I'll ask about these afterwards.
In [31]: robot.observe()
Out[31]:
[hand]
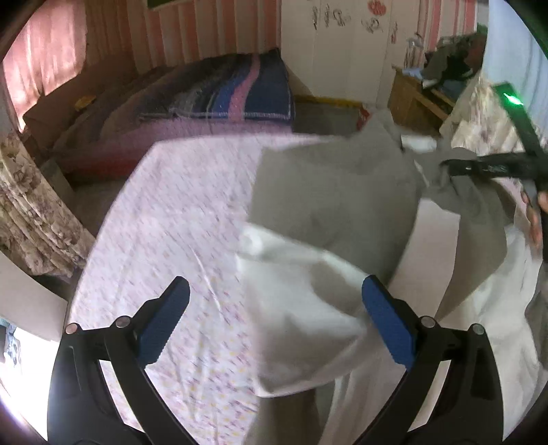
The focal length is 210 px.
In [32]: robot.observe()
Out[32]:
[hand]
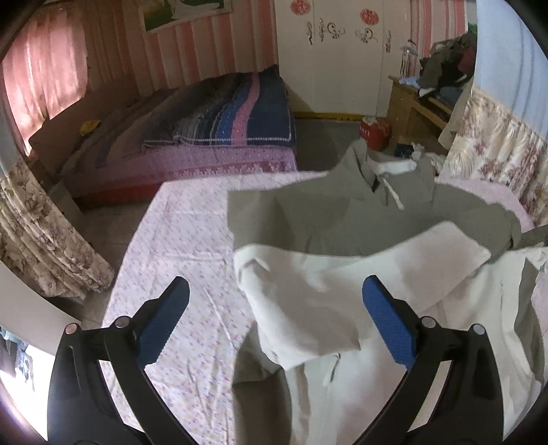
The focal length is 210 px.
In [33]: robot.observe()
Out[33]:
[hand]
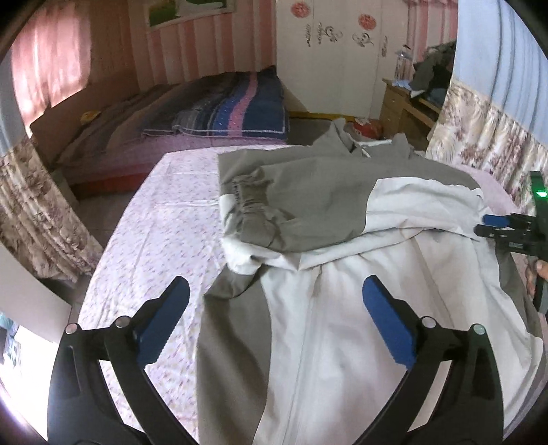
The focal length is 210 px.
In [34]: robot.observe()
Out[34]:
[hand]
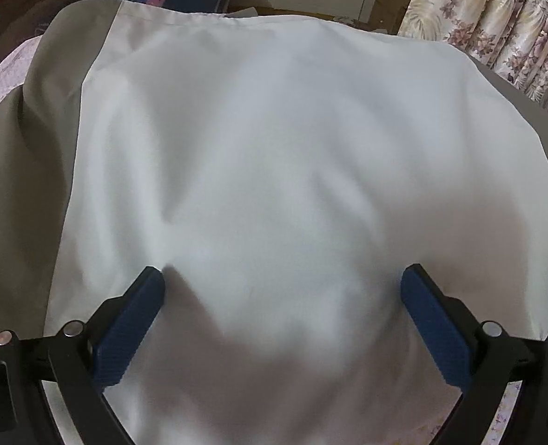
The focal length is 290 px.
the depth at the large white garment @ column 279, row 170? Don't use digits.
Thirteen centimetres.

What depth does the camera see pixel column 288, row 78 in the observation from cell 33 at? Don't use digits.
Two hundred three centimetres.

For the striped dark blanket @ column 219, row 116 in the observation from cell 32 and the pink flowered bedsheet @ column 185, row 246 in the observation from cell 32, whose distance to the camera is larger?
The striped dark blanket.

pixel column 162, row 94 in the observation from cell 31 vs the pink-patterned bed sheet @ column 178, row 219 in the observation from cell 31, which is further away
Pixel column 162, row 94 in the observation from cell 31.

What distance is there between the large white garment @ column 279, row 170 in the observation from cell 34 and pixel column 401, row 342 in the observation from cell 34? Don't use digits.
Nine centimetres.

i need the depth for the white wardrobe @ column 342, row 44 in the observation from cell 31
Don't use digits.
One hundred sixty centimetres.

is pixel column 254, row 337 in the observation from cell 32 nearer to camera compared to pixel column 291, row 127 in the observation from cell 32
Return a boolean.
True

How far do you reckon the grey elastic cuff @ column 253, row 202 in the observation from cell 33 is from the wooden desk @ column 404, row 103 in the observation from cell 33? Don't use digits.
One hundred eighty-one centimetres.

